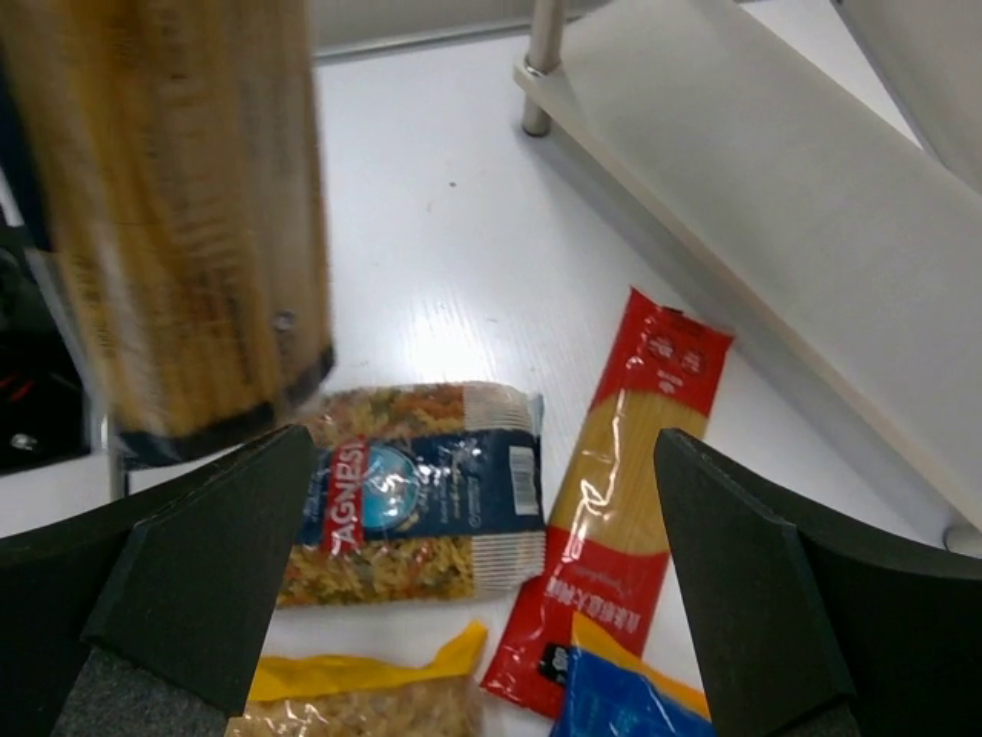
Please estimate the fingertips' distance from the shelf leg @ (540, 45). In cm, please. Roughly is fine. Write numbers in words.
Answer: Forty centimetres.
